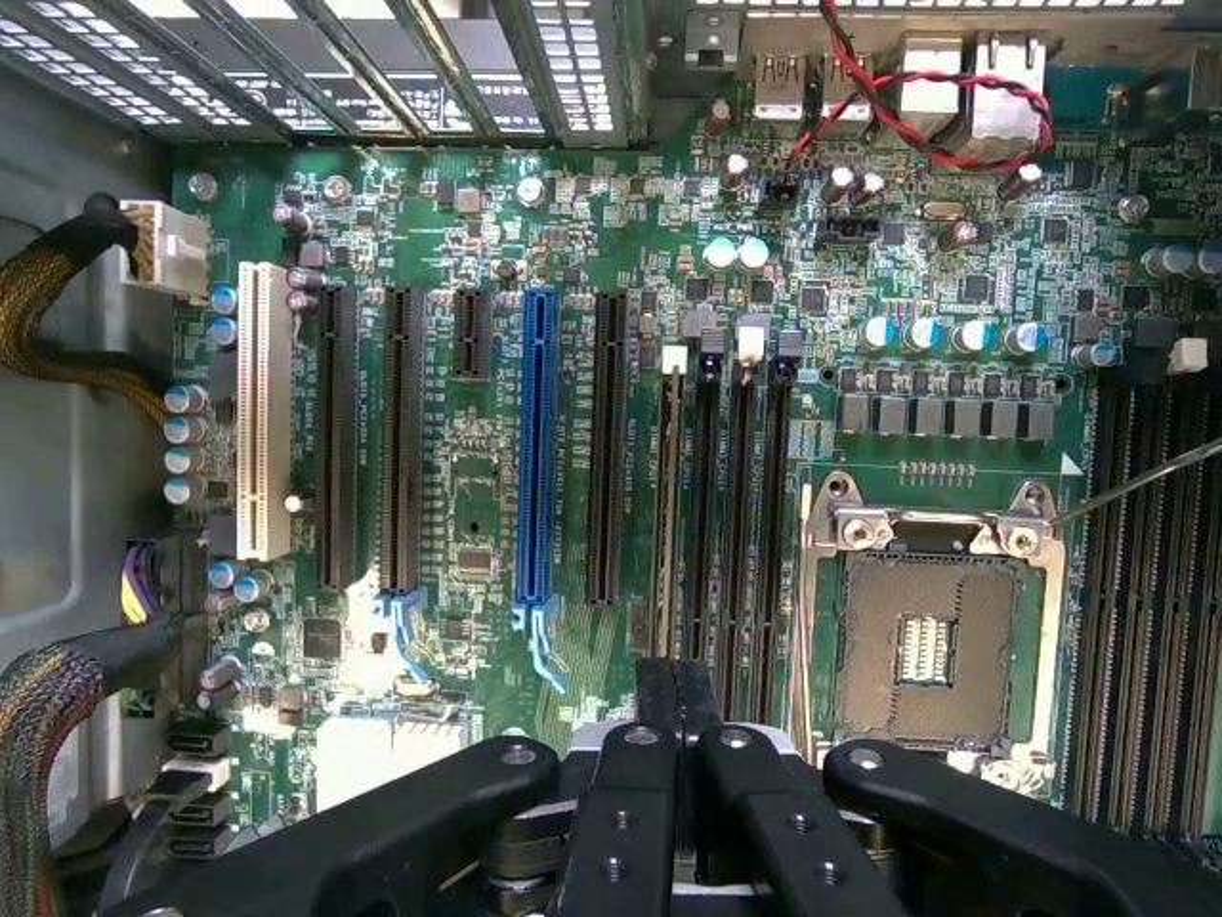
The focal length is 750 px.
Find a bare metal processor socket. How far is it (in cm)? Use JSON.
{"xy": [930, 640], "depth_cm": 21.9}
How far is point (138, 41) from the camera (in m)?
0.162
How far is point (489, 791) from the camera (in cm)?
9.4
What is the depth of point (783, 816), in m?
0.087
